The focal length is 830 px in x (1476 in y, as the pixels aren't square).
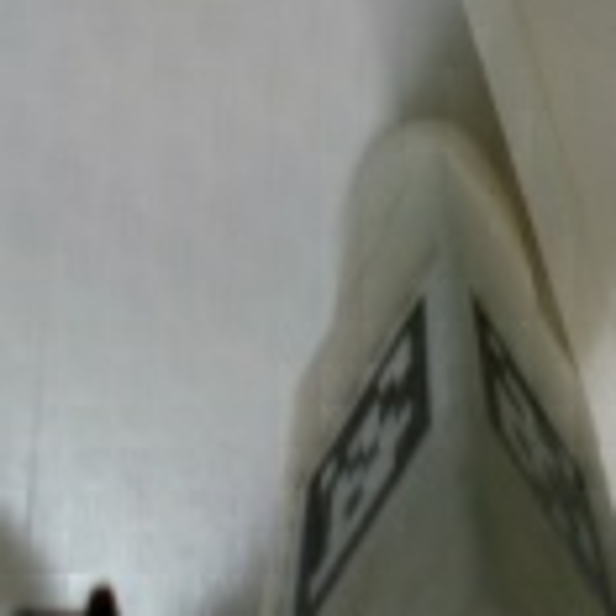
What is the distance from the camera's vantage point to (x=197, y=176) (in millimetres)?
149

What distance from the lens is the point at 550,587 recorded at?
0.071 meters

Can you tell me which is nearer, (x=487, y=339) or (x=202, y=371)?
(x=487, y=339)

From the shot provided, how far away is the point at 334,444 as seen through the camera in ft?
0.336

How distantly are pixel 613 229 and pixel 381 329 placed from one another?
1.52 inches

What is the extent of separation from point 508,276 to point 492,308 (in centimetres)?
1.9

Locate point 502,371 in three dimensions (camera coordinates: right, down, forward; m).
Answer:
(0.022, 0.004, 0.091)

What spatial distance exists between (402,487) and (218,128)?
7.6 centimetres

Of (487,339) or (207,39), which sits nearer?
(487,339)

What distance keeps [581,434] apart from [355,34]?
0.056 meters

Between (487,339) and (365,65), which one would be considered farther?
(365,65)

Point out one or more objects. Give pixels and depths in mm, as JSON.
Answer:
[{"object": "panel", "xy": [81, 123], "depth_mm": 149}, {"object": "leg", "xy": [460, 492], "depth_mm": 70}]

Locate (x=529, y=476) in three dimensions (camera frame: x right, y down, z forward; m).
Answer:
(0.022, 0.010, 0.082)

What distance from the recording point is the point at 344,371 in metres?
0.111

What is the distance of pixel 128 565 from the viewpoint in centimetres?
16.6

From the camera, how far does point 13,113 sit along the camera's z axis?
0.149 metres

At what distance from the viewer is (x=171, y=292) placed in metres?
0.154

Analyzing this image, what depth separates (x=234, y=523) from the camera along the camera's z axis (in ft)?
0.532
